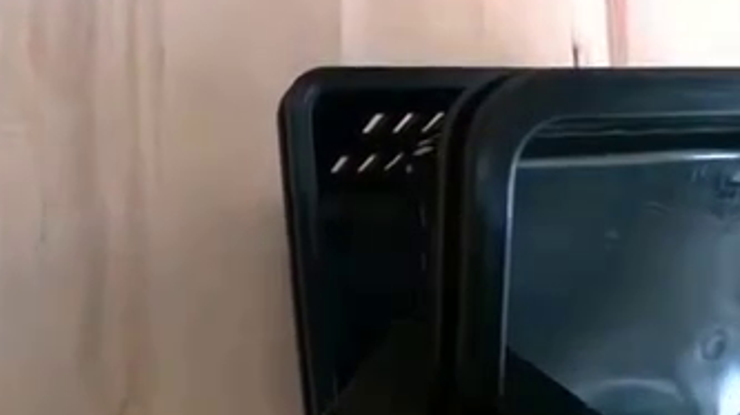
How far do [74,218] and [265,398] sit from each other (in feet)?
0.196

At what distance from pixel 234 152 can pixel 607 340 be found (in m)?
0.096

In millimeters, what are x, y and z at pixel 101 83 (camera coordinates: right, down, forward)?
(-61, -28, 166)

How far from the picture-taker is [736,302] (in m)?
0.134

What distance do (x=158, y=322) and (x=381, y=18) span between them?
96 millimetres

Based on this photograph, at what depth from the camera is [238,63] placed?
0.584 ft

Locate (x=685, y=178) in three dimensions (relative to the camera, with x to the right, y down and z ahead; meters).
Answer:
(0.056, -0.005, 0.130)

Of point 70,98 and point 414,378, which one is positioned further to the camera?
point 70,98

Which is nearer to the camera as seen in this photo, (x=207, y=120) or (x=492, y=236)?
(x=492, y=236)

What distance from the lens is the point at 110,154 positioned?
165 mm

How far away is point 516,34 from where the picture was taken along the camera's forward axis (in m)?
0.208

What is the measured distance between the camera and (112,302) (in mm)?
161

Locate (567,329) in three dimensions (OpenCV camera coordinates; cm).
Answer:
(3.4, 2.1, 12.6)

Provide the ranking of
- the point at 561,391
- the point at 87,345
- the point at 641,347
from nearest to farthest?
the point at 561,391
the point at 641,347
the point at 87,345

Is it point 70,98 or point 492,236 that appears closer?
point 492,236

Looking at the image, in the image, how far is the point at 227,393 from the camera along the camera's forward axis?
167 millimetres

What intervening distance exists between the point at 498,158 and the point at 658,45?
17.0cm

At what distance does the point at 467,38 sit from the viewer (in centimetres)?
20.2

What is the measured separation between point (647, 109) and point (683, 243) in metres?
0.056

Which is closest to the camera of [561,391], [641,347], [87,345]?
[561,391]

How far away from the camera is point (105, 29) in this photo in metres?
0.168

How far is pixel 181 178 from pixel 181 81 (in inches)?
0.92

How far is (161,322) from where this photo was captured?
0.164 meters
